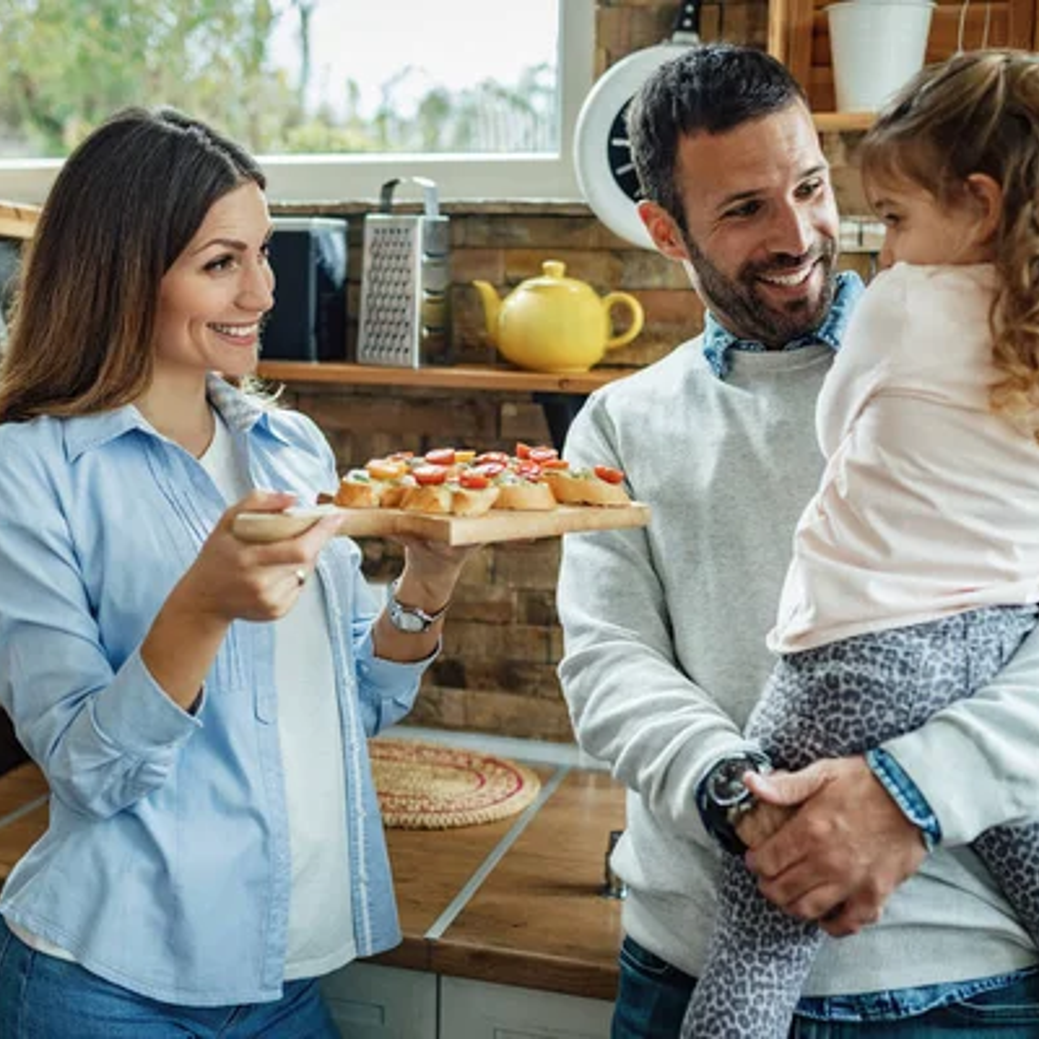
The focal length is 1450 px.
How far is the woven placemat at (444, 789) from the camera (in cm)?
220.1
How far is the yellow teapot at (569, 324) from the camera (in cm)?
209.2
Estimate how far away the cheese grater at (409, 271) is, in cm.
219.7
